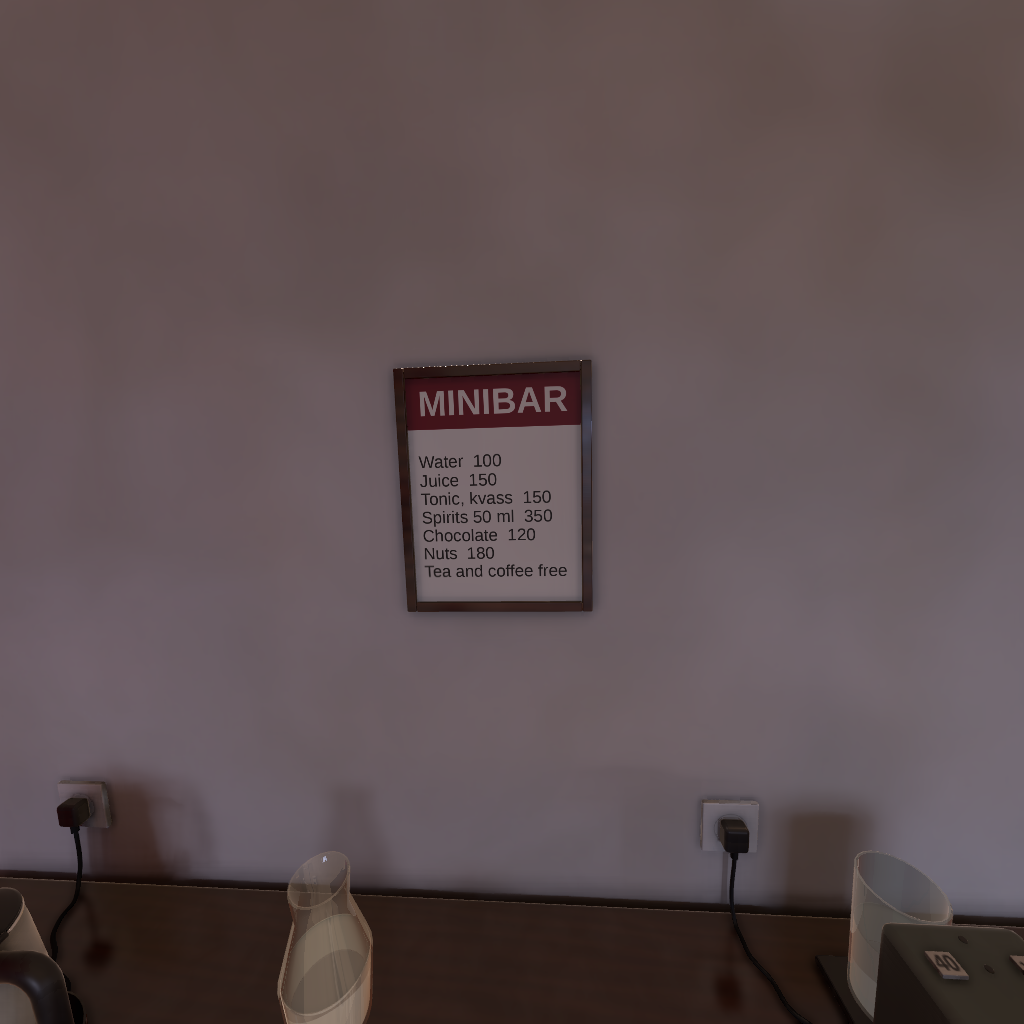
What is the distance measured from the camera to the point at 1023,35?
48.7 cm

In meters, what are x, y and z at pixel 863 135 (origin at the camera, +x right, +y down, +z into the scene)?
(0.445, -0.476, 0.510)

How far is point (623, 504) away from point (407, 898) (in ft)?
2.421

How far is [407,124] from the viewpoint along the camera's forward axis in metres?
0.545

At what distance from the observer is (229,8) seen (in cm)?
54.2

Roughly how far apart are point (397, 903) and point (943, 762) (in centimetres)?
87.4

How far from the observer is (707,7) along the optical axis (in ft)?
1.657

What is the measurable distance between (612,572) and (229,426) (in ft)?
2.028

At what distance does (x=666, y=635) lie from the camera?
0.605 m

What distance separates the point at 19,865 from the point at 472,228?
4.430ft

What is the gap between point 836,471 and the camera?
56.0 centimetres

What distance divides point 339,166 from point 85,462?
0.594 m

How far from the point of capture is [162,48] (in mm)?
554

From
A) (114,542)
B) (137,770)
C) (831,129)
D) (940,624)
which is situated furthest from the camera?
(137,770)

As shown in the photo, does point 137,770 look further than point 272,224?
Yes

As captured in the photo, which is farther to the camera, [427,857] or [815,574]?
[427,857]

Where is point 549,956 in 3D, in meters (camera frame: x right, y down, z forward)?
(0.054, 0.644, 0.585)

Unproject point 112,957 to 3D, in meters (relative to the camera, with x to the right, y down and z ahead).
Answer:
(-0.593, 0.661, 0.598)

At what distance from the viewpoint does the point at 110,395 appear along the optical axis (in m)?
0.618

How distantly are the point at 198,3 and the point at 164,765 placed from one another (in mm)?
1143

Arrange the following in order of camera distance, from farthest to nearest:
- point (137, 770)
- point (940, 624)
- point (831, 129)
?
point (137, 770)
point (940, 624)
point (831, 129)

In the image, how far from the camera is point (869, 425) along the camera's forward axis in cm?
55.1
